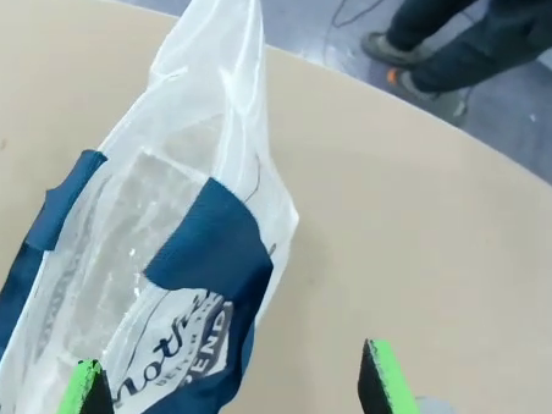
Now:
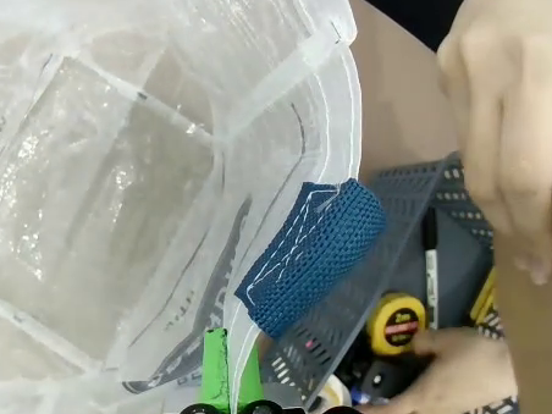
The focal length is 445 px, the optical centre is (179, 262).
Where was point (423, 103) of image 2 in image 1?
[479, 205]
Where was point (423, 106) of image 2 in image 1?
[480, 208]
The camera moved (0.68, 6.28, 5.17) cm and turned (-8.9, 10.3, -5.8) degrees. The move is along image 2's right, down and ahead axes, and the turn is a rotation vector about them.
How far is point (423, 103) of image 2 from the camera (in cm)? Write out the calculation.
Match in image 1: (479, 205)
Lens distortion: too large to triangulate
Estimated depth ≈ 37.7 cm
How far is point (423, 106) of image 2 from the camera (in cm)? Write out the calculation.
Match in image 1: (480, 208)
Lens distortion: too large to triangulate
Estimated depth ≈ 37.7 cm
